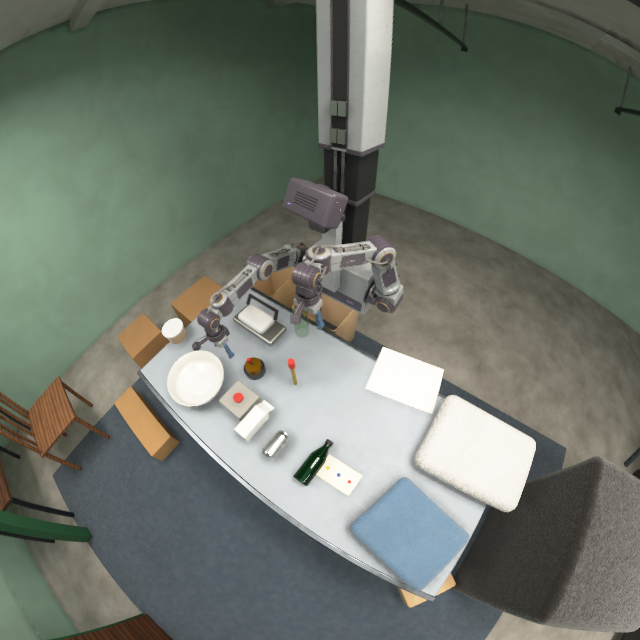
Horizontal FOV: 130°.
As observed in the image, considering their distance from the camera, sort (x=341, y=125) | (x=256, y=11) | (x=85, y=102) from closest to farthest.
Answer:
1. (x=341, y=125)
2. (x=85, y=102)
3. (x=256, y=11)

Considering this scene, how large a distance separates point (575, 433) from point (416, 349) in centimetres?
181.2

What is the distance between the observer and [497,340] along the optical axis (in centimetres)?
234.2

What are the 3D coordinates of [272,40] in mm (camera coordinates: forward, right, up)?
(2142, -565, 3324)

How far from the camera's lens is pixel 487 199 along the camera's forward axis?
304.5 cm

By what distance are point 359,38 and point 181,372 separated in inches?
56.14

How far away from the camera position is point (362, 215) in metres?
0.919

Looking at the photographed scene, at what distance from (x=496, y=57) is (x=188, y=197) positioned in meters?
3.850

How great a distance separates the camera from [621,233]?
75.65 inches

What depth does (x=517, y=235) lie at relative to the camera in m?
3.066

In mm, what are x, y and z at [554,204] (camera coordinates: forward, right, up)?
(2436, 2908, 1432)

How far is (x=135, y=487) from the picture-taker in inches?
60.47

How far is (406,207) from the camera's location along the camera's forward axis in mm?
3817

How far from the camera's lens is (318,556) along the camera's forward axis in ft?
4.374

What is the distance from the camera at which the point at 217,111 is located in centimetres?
230.8

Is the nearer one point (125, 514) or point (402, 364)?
point (402, 364)

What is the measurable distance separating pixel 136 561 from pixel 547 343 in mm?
4139

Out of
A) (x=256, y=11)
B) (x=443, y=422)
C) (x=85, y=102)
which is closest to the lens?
(x=443, y=422)

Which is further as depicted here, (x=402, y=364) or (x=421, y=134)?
(x=421, y=134)

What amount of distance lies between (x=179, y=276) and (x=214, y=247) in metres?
0.592

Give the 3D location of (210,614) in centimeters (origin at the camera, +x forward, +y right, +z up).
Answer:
(100.5, -71.2, -191.5)

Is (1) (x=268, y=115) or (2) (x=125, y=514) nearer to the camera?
(2) (x=125, y=514)

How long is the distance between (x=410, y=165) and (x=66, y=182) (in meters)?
4.035
